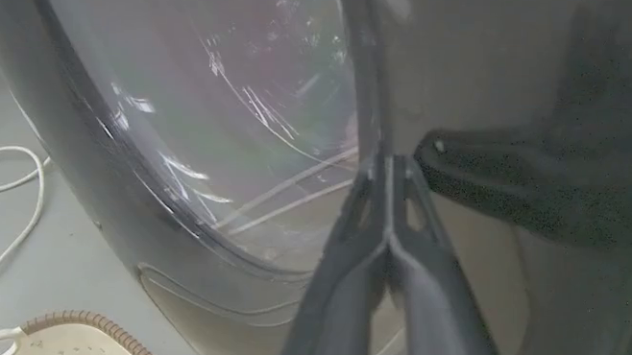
the point at column 128, row 354 vs the point at column 184, row 220, which is further away
=> the point at column 128, row 354
in the picture how much farther away the point at column 32, row 206 is than the point at column 99, row 130
=> about 42.6 centimetres
Find the distance between the point at column 136, row 57 and the camera.
=> about 34.8 centimetres
depth from camera for the point at column 86, row 61
=> about 35.7 centimetres
Roughly how far is the point at column 184, row 220 from the point at column 32, row 206 in the actual scene?
=> about 57.2 centimetres
Tell me the distance from the viewpoint to the point at column 162, row 92.
=> about 35.1 centimetres
